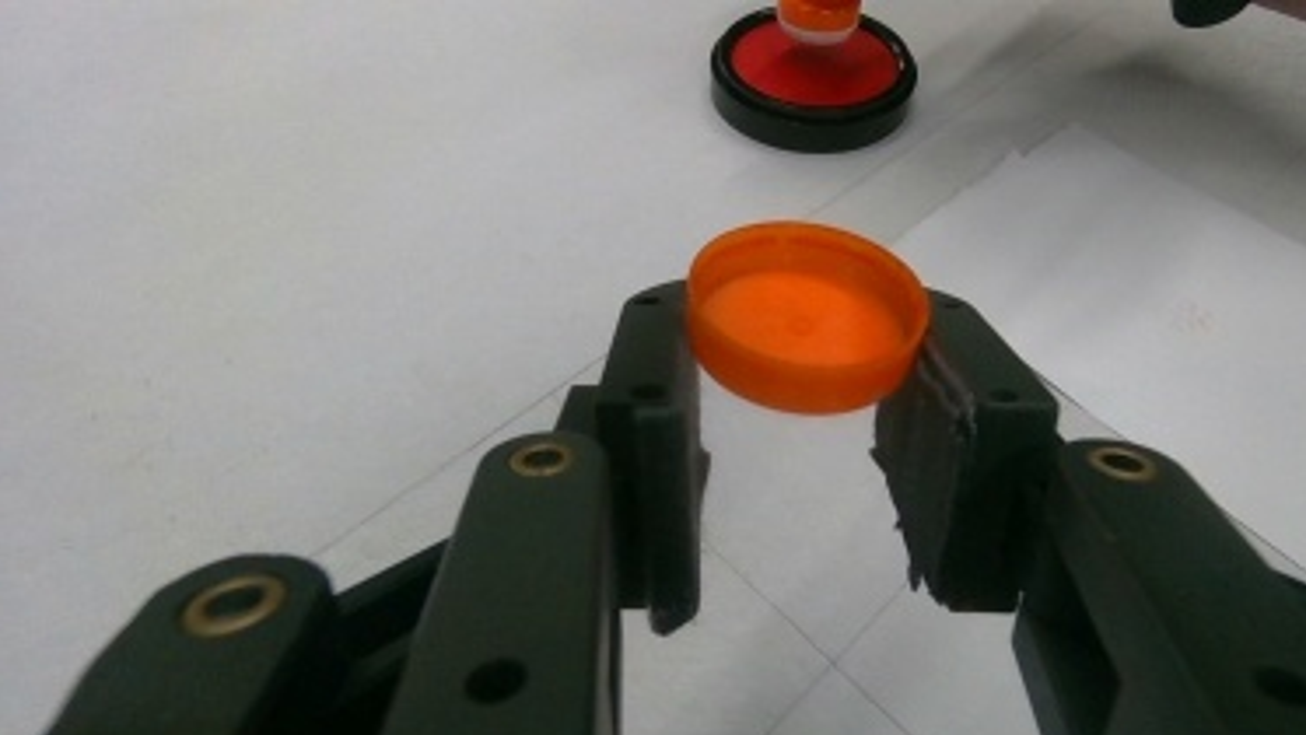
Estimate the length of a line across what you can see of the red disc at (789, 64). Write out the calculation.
Actual span ≈ 5.5 cm
Edges: (732, 60), (896, 73)
Span in pixels = √((896 − 732)² + (73 − 60)²) = 165 px
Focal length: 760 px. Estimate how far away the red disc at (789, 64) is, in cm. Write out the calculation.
Depth = focal length × actual span / span in pixels = 760 × 5.5 / 165 = 25.3 cm
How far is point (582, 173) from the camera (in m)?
0.236
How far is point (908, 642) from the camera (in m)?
0.156
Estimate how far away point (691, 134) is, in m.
0.248
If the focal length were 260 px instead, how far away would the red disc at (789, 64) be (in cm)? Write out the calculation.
Depth = focal length × actual span / span in pixels = 260 × 5.5 / 165 = 8.7 cm
